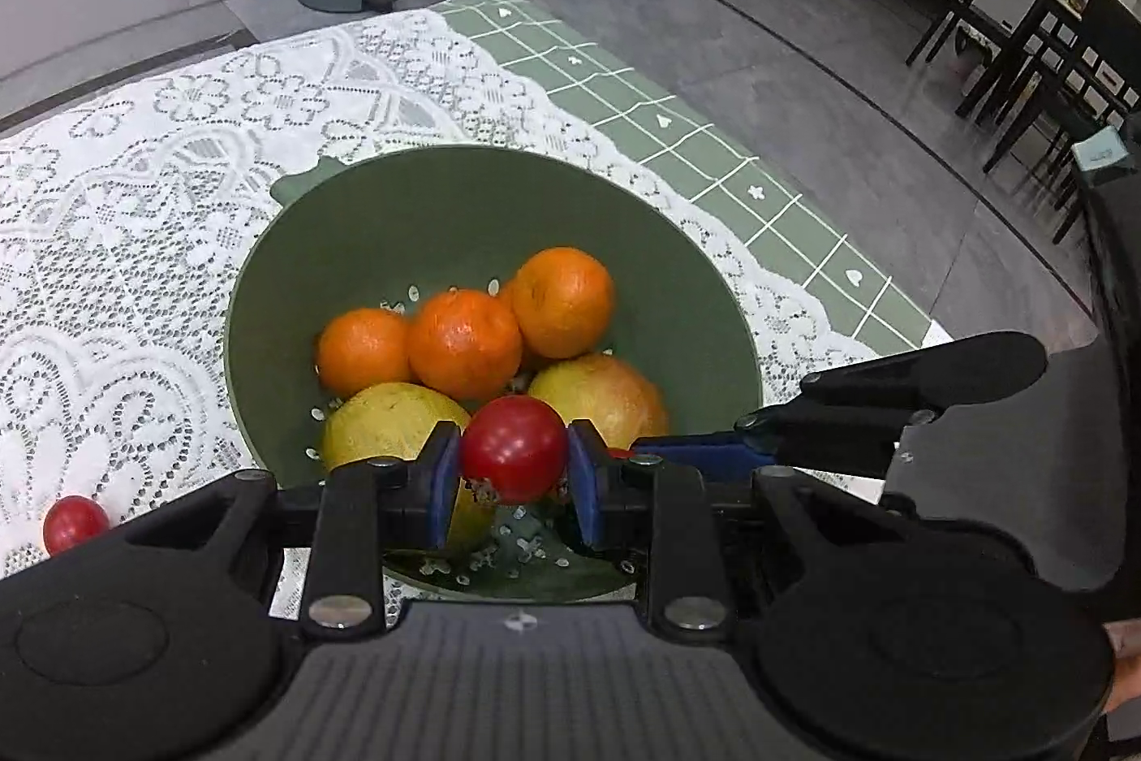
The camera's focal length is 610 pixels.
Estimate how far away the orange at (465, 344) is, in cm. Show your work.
Actual span ≈ 4.4 cm
Opposite edges: (408, 344), (522, 344)
Span in pixels = 522 − 408 = 114 px
Depth = focal length × actual span ÷ span in pixels = 610 × 4.4 ÷ 114 = 23.5 cm
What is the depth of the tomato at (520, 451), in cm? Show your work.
Actual span ≈ 2.6 cm
Opposite edges: (472, 418), (559, 478)
Span in pixels = √((559 − 472)² + (478 − 418)²) = 106 px
Depth = focal length × actual span ÷ span in pixels = 610 × 2.6 ÷ 106 = 15.0 cm
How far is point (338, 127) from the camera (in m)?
0.39
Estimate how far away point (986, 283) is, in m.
1.25
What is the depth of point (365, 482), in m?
0.10
